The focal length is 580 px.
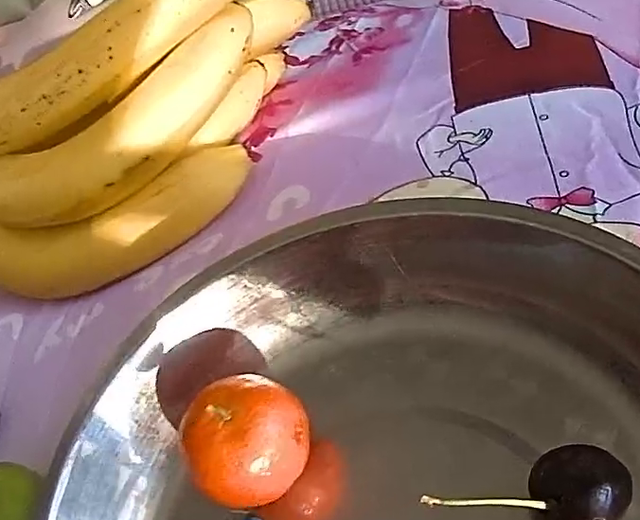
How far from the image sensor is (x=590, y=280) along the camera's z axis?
16.2 cm

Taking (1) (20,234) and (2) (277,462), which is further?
(1) (20,234)

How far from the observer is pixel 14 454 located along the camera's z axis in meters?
0.229

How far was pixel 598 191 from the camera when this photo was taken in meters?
0.207

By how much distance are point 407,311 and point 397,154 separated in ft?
0.295

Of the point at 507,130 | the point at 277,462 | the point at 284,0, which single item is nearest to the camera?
the point at 277,462

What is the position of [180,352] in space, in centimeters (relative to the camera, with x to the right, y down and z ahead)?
(-5.0, 3.1, 20.0)

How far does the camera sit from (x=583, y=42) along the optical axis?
281 mm

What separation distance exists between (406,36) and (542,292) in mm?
218

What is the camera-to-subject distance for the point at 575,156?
22.6 cm

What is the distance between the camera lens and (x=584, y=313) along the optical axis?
0.166 metres

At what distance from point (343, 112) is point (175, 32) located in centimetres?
9.7

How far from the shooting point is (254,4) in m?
0.280

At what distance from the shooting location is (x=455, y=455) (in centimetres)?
16.6

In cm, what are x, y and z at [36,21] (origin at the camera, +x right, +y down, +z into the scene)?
(-41.6, -34.3, 70.7)

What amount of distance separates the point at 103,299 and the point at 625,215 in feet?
0.764

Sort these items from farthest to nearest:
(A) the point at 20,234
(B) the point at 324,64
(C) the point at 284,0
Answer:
(B) the point at 324,64
(C) the point at 284,0
(A) the point at 20,234

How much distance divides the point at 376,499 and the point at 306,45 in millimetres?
295

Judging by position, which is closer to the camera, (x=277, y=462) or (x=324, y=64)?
(x=277, y=462)

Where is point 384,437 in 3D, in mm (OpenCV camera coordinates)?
(20, 56, 178)

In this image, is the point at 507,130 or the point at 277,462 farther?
the point at 507,130

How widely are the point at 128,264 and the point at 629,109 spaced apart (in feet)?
0.802

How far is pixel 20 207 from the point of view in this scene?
9.97 inches
